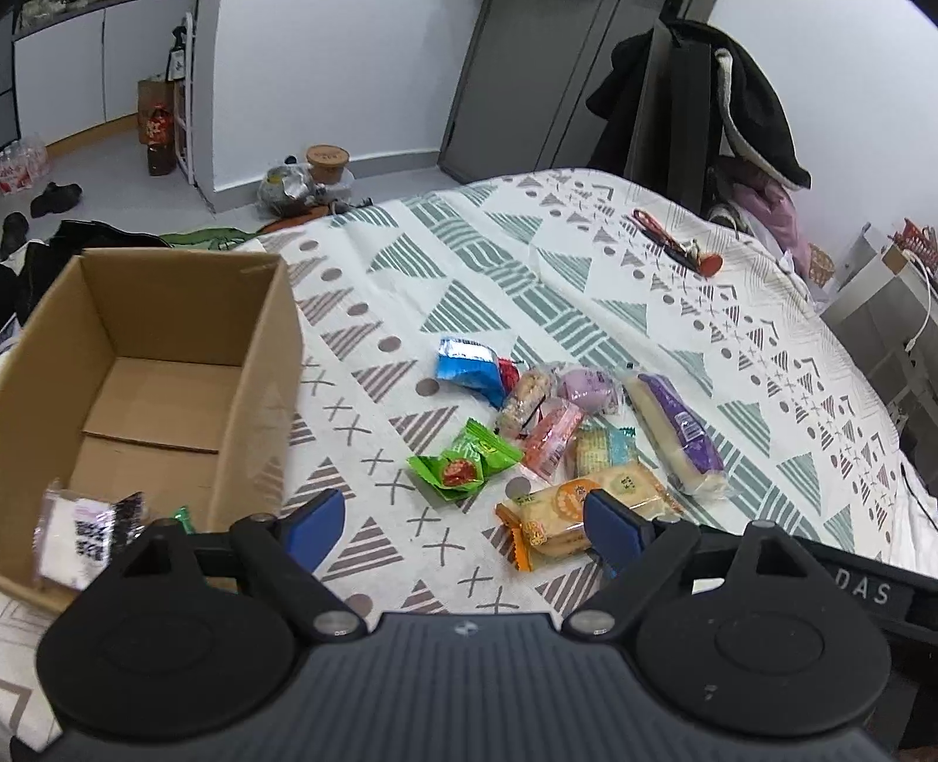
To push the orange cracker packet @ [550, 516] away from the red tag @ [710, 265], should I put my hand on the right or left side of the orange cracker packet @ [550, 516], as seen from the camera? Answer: Right
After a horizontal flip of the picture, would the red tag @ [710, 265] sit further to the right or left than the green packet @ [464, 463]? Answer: Left
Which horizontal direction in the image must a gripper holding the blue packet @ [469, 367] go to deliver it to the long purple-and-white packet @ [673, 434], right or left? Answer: Right
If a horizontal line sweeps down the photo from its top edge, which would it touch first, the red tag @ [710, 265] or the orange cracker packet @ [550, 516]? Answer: The red tag
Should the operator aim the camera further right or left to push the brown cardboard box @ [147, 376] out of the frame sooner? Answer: Right
